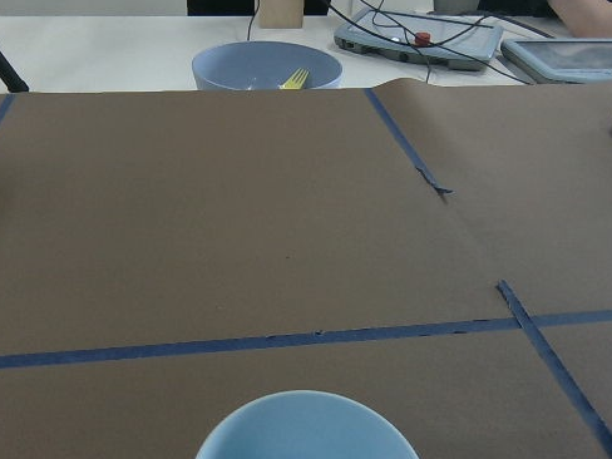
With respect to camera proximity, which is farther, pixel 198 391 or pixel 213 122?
pixel 213 122

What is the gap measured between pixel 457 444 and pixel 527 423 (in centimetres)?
4.4

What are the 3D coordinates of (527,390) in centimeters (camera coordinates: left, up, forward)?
(-12.5, -9.1, 33.3)

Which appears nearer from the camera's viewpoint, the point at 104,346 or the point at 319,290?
the point at 104,346

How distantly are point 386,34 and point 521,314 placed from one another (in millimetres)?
848

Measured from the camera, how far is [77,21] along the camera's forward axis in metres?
1.180

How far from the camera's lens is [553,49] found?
109.7 cm

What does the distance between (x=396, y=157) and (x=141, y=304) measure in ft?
0.954

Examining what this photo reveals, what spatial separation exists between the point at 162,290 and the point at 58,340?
0.072m

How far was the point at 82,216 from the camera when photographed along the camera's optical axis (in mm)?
446

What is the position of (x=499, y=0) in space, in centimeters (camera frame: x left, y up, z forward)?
(-48.5, 57.4, 149.1)

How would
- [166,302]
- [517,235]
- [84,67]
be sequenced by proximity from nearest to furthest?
[166,302]
[517,235]
[84,67]

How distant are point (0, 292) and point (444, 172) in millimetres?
376

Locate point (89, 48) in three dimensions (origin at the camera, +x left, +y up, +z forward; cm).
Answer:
(39.5, 33.1, 106.0)

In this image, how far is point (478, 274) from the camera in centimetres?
41.8

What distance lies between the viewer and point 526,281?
1.359 ft

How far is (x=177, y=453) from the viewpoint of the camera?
0.934 ft

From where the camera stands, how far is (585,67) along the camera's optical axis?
1025mm

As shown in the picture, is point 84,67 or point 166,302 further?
point 84,67

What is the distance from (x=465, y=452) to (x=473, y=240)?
19.4 centimetres

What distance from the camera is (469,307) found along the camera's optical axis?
0.387 meters

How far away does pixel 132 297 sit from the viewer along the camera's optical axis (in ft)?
1.227

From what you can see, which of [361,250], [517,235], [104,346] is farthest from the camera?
[517,235]
